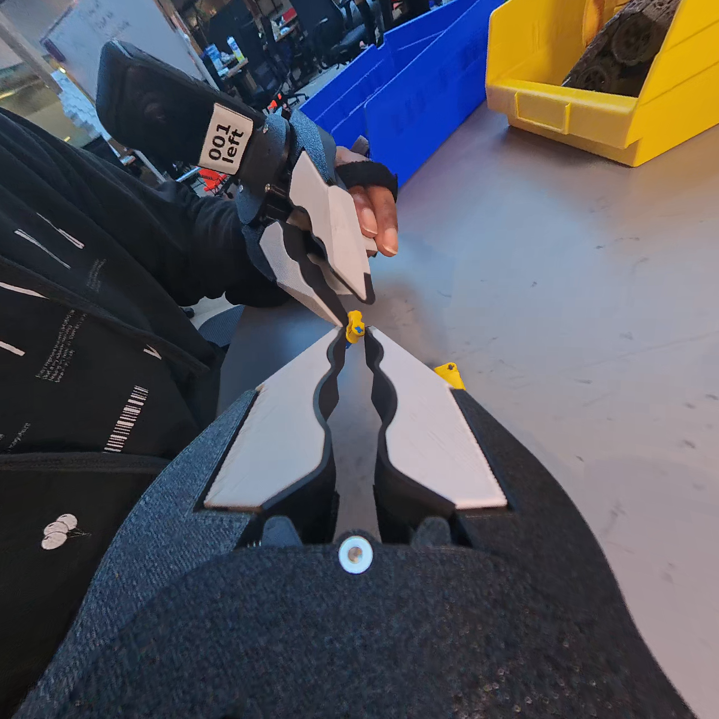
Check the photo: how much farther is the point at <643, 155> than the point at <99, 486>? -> Behind the point at <99, 486>, at a greater camera distance, sits the point at <643, 155>, by 4.2 cm.
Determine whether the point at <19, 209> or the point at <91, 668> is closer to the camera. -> Looking at the point at <19, 209> and the point at <91, 668>, what sits nearer the lens is the point at <91, 668>.
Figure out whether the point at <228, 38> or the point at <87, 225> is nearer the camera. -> In the depth comparison of the point at <87, 225> and the point at <228, 38>, the closer one is the point at <87, 225>.
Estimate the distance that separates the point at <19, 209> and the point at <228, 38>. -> The direct distance between the point at <19, 209> and the point at <228, 38> works out to 506.4 cm.
